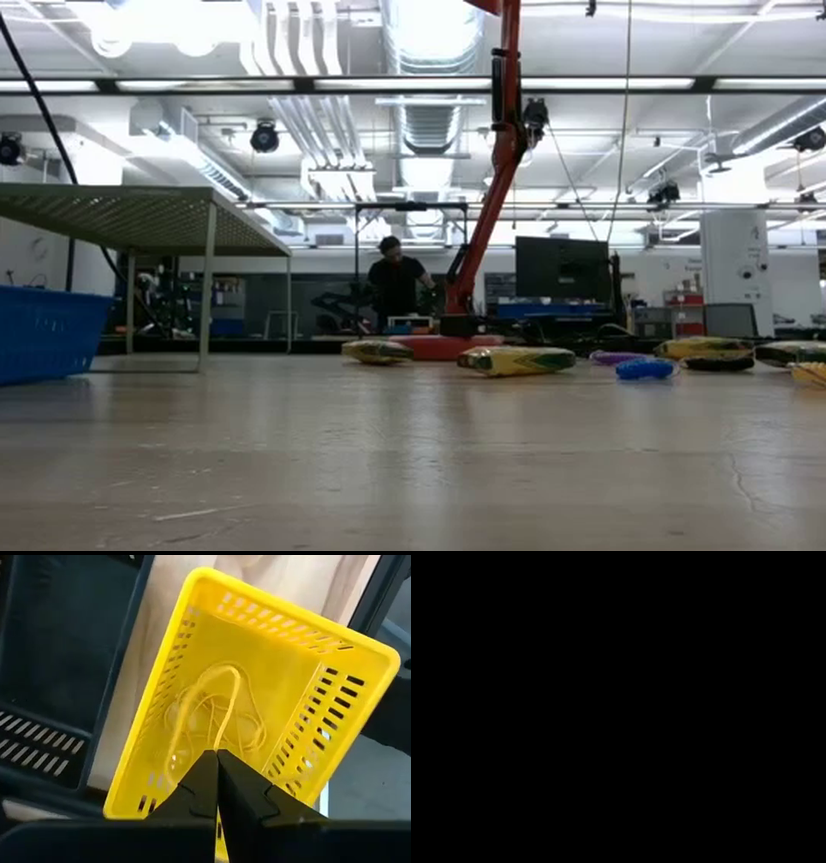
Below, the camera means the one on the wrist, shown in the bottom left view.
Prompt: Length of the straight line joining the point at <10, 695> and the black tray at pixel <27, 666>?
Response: Best guess: 27 millimeters.

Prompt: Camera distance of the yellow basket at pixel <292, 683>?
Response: I'd say 198 millimeters.

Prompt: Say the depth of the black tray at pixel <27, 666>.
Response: Around 192 millimeters.

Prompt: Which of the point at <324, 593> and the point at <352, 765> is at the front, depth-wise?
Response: The point at <324, 593> is closer to the camera.

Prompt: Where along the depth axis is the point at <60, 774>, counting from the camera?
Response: Approximately 173 millimeters.

